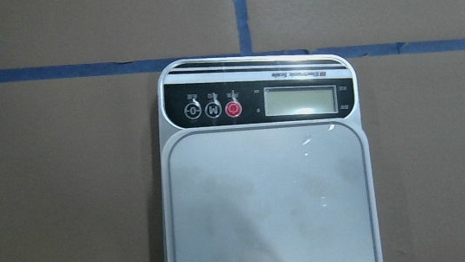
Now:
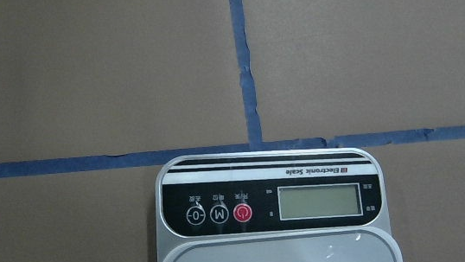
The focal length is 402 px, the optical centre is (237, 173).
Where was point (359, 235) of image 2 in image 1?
[332, 126]
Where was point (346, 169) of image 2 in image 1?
[324, 73]
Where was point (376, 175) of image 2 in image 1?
[350, 79]
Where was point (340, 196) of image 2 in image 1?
[319, 97]
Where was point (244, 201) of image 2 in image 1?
[234, 99]
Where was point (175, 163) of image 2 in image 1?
[175, 66]
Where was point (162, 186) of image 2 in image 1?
[164, 85]
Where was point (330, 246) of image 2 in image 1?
[307, 135]
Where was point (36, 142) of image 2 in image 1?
[52, 49]
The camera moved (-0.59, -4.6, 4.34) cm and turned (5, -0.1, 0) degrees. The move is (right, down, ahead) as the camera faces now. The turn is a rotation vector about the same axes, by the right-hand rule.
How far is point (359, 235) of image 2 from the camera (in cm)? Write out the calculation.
In image 1: (332, 126)
Lens distortion: small
With the camera's turn undone = (332, 126) rotated by (-5, 0.1, 0) degrees = (332, 161)
Shift in y = 161 - 235 = -74 px
Pixels from centre = 161 - 173 = -12 px
Depth = (focal length * move down - pixels from centre * move ahead) / shift = (402 * (-4.6) - (-12) * 4.34) / (-74) = (-1849.2 - (-52.08)) / (-74) = -1797.12 / (-74) = 24.3 cm
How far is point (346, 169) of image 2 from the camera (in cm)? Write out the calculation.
In image 1: (324, 73)
Lens distortion: small
With the camera's turn undone = (324, 73) rotated by (-5, 0.1, 0) degrees = (323, 110)
Shift in y = 110 - 169 = -59 px
Pixels from centre = 110 - 173 = -63 px
Depth = (focal length * move down - pixels from centre * move ahead) / shift = (402 * (-4.6) - (-63) * 4.34) / (-59) = (-1849.2 - (-273.42)) / (-59) = -1575.78 / (-59) = 26.7 cm
